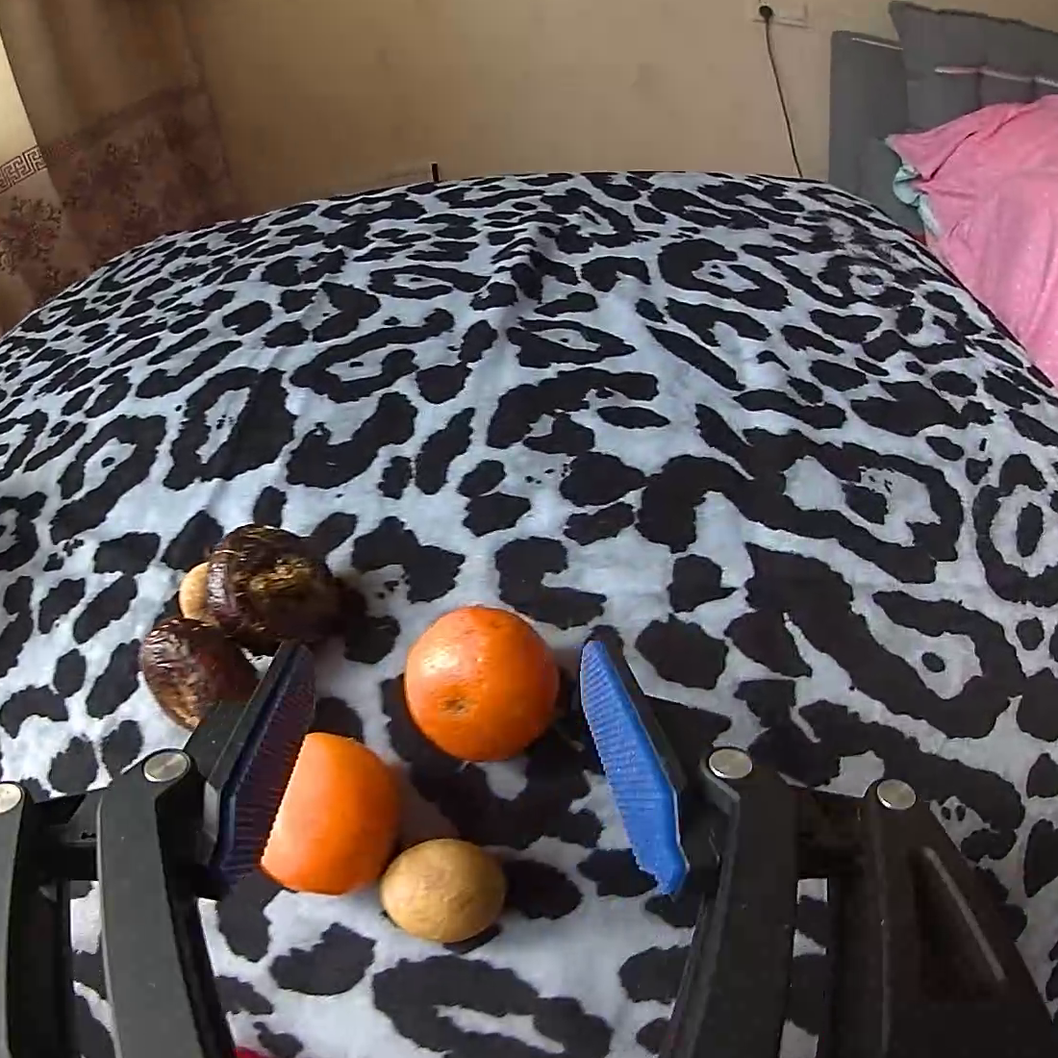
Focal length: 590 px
Of the orange located at (482,677) and the tan round fruit located at (444,890), the one sitting further away is the orange.
The orange located at (482,677) has a width of 0.04 m.
